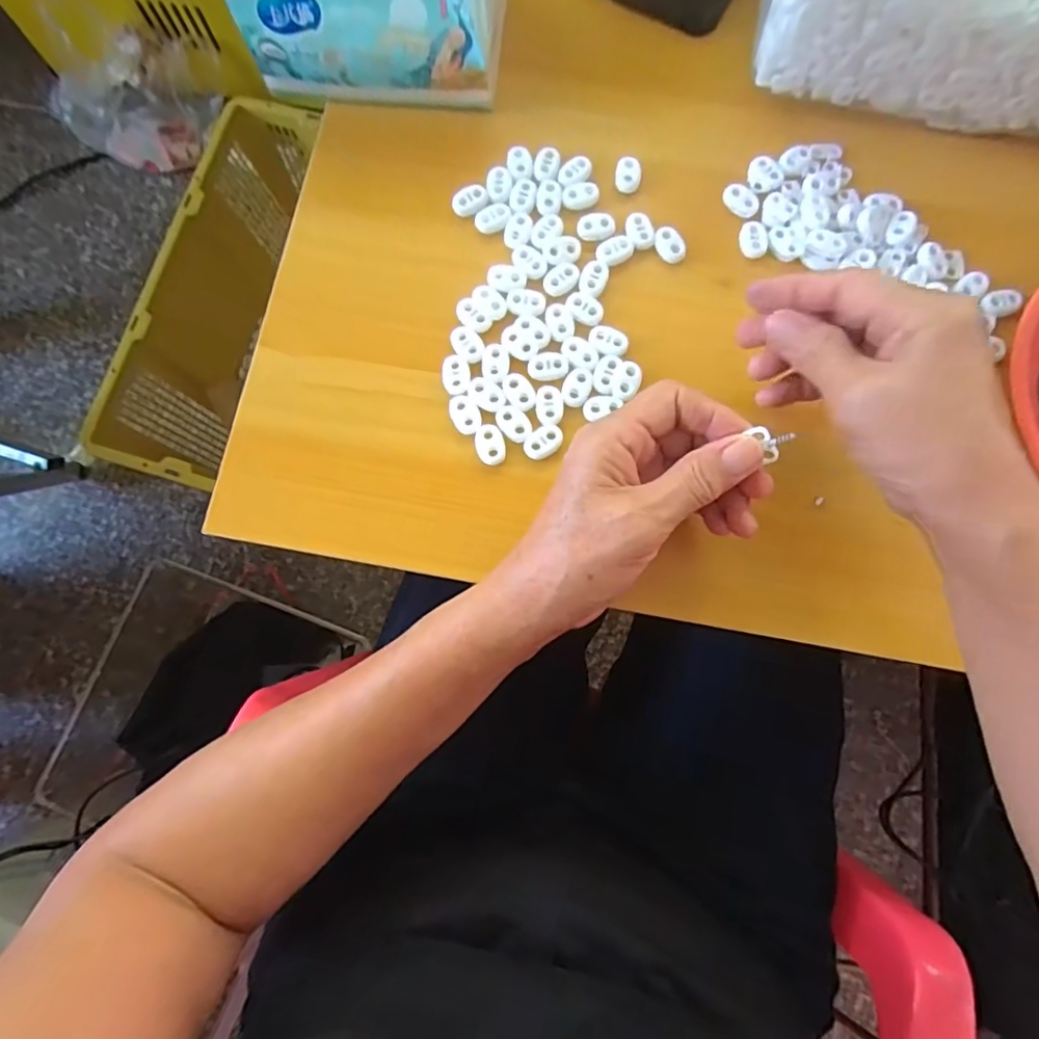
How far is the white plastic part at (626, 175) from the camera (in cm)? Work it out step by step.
Edge pixels: (628, 156), (628, 195)
Real span ≈ 2.4 cm
Apparent span = 195 - 156 = 39 px
Focal length ≈ 580 px
Distance from the camera = focal length × real span / apparent span = 580 × 2.4 / 39 = 35.7 cm
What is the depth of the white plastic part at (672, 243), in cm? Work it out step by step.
Edge pixels: (669, 226), (669, 264)
Real span ≈ 2.2 cm
Apparent span = 264 - 226 = 38 px
Distance from the camera = focal length × real span / apparent span = 580 × 2.2 / 38 = 33.6 cm
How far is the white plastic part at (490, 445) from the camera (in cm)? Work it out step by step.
Edge pixels: (490, 424), (490, 466)
Real span ≈ 2.3 cm
Apparent span = 466 - 424 = 42 px
Distance from the camera = focal length × real span / apparent span = 580 × 2.3 / 42 = 31.8 cm
